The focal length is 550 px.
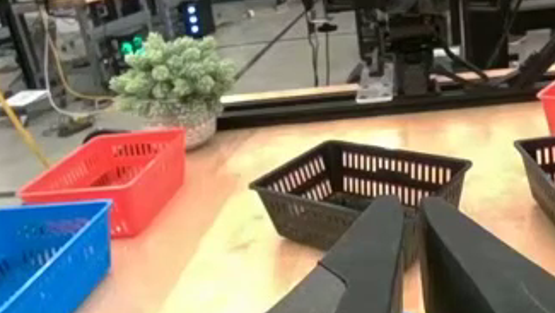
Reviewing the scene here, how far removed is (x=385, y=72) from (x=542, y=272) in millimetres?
782

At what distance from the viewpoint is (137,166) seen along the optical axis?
67.4 cm

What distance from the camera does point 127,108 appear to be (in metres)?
0.711

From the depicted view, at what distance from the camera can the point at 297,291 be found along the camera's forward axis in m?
0.068

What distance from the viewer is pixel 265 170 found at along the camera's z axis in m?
0.650

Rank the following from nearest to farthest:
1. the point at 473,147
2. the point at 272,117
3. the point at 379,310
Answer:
1. the point at 379,310
2. the point at 473,147
3. the point at 272,117

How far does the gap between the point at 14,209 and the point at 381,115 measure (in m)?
0.455

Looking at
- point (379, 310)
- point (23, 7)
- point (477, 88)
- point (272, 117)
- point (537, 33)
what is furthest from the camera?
point (23, 7)

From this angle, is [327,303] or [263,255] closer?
[327,303]

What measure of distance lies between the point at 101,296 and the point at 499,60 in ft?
2.660

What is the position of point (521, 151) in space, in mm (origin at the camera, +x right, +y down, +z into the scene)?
(205, -4, 443)

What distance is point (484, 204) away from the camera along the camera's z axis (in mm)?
479

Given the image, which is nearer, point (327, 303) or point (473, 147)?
point (327, 303)

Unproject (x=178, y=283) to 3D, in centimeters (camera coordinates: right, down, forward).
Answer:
(-7.7, 10.1, 46.4)

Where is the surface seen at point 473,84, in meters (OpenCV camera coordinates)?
(0.273, -0.099, 0.735)

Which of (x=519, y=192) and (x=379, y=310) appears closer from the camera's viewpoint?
(x=379, y=310)

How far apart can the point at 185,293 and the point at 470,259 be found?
0.394 m

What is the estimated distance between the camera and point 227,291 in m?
0.436

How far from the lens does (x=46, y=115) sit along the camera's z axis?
4030mm

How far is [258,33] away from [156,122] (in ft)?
11.918

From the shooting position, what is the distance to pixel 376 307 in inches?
2.49

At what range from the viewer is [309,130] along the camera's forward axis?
0.746m

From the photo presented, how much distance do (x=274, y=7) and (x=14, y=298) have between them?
4.380 m
